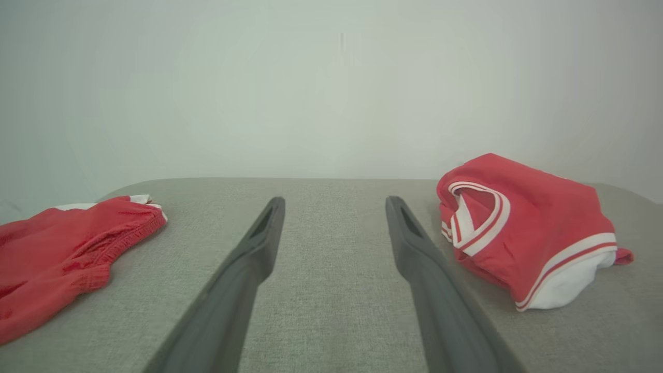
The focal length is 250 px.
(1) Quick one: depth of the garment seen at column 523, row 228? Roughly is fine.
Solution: Looks like 9 inches.
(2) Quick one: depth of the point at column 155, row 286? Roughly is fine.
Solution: Looks like 9 inches.
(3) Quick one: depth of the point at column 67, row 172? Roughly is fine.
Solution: Looks like 24 inches.
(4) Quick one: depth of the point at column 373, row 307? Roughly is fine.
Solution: Looks like 9 inches.
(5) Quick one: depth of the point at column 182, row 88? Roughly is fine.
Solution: Looks like 21 inches.
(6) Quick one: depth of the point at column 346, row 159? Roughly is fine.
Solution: Looks like 25 inches.
